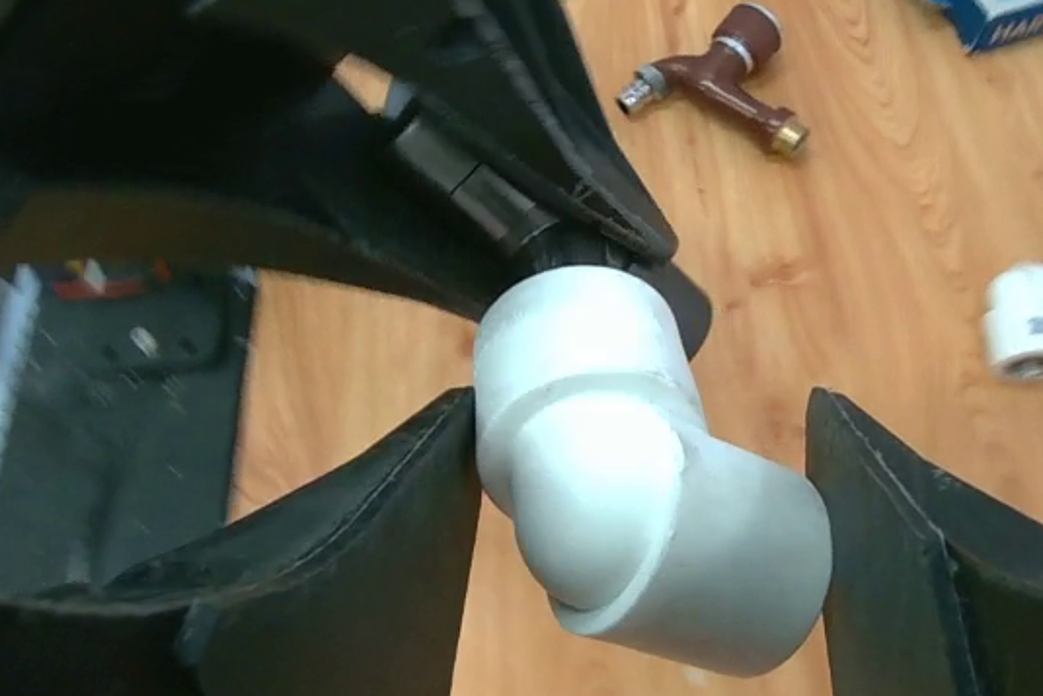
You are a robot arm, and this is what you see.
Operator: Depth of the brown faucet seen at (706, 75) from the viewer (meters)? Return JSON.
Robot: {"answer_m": 0.499}
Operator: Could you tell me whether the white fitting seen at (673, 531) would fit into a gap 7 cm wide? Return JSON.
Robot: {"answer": true}
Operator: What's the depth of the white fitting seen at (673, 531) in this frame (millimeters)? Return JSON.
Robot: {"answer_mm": 108}
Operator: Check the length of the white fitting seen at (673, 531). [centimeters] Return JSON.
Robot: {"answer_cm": 7.2}
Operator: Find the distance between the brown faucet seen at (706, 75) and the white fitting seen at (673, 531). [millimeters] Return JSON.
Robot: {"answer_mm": 427}
